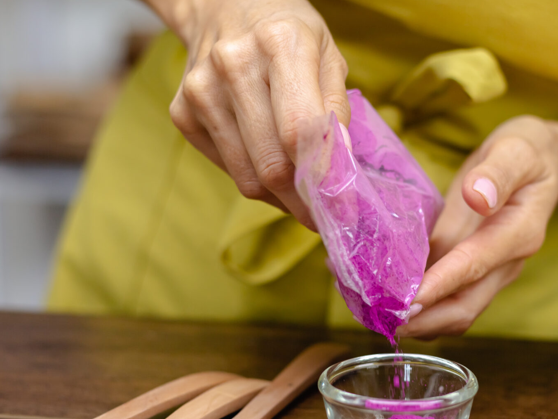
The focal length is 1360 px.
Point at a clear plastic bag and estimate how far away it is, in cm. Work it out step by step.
Pixel: (369, 212)
Endpoints: (348, 93), (392, 339)
Span in pixels = √((392 - 348)² + (339 - 93)²) = 250 px
Actual span ≈ 11.8 cm
Depth = focal length × actual span / span in pixels = 1360 × 11.8 / 250 = 64.2 cm
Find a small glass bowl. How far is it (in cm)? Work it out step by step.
Pixel: (397, 400)
Endpoints: (326, 406), (471, 408)
Span in pixels = √((471 - 326)² + (408 - 406)²) = 145 px
Actual span ≈ 6.5 cm
Depth = focal length × actual span / span in pixels = 1360 × 6.5 / 145 = 61.0 cm
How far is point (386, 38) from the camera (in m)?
0.806
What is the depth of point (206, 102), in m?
0.657
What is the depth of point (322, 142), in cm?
60.5
